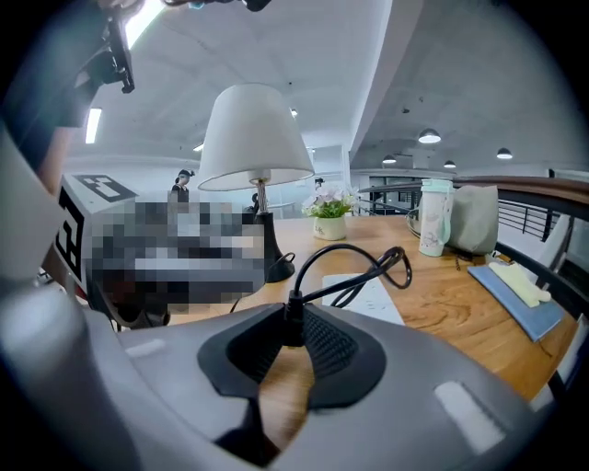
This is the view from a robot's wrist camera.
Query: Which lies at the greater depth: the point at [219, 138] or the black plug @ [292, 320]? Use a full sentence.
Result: Of the point at [219, 138] and the black plug @ [292, 320], the one farther from the camera is the point at [219, 138].
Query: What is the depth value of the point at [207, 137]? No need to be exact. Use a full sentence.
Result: The distance from the camera to the point at [207, 137] is 17 cm.
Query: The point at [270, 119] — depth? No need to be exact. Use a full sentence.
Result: The picture puts the point at [270, 119] at a depth of 16 cm.
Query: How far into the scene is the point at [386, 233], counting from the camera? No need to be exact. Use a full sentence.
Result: The distance between the lens and the point at [386, 233] is 49 cm.
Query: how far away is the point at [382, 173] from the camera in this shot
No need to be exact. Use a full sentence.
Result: The distance from the camera to the point at [382, 173] is 459 cm.
